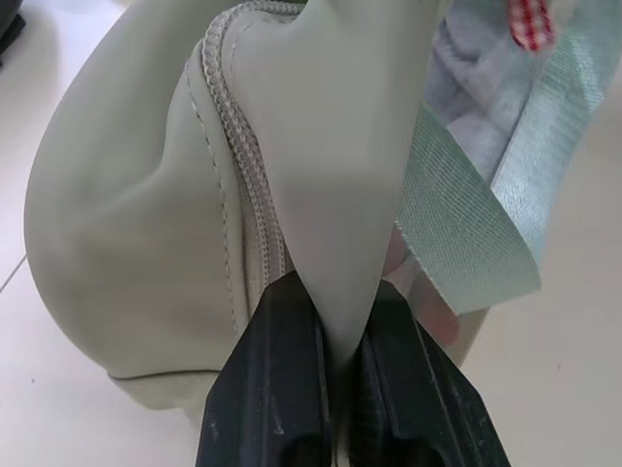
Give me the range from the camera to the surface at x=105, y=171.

Roughly 0.102 m.

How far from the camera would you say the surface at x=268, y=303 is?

Roughly 0.076 m.

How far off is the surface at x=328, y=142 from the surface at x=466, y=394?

Roughly 0.038 m.

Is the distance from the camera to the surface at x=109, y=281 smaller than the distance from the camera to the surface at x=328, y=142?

No.

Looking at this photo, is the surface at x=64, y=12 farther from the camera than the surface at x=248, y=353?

Yes.

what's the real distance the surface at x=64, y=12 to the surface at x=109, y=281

Roughly 0.415 m.

